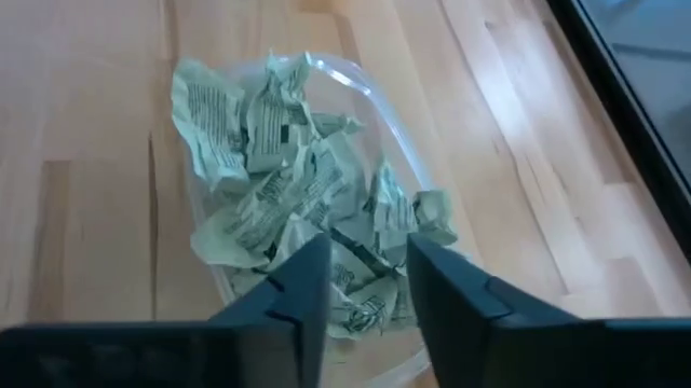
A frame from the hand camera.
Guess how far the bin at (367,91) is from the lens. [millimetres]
It's about 231mm away.
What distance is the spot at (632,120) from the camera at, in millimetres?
Somewhere near 290mm.
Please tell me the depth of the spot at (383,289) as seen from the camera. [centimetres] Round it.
Its depth is about 14cm.
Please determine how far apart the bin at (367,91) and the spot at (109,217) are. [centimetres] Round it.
16cm
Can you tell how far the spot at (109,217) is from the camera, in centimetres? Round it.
The camera is 16cm from the spot at (109,217).
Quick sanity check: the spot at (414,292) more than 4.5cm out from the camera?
yes
